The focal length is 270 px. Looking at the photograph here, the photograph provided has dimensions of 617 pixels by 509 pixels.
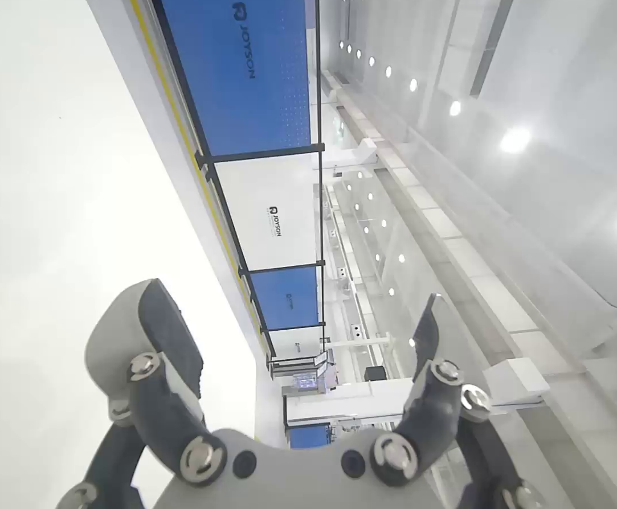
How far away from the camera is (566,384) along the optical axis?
9.317ft

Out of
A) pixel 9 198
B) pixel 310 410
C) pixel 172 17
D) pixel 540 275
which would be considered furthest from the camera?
pixel 310 410

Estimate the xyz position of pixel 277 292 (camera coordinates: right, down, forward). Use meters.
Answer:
(-0.420, 0.529, 3.356)

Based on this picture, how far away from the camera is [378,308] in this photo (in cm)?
555.6

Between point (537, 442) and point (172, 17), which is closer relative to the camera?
point (172, 17)

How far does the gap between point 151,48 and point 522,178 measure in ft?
13.56

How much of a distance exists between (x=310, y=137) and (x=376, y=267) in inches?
171.85

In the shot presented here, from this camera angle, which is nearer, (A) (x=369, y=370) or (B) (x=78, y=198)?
(B) (x=78, y=198)

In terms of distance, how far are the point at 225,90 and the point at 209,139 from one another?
1.240 feet

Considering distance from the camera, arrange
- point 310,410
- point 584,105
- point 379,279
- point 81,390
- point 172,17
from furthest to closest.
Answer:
point 379,279, point 310,410, point 584,105, point 172,17, point 81,390

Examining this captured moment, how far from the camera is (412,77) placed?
519.8cm

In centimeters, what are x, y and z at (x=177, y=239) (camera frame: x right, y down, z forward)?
(-23.6, -2.5, 45.4)

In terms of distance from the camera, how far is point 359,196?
272.62 inches

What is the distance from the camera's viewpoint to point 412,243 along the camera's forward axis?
17.501ft

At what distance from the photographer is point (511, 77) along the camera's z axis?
136.58 inches

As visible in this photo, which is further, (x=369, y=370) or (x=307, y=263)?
(x=369, y=370)

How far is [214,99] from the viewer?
2042mm

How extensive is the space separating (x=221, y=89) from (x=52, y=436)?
2.32 m

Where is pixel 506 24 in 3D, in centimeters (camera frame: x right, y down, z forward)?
(241.4, -279.5, 344.0)

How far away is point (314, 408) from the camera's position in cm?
387.1

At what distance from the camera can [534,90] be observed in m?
3.23

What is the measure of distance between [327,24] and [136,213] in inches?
339.58

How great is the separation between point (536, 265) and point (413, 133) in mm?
3421
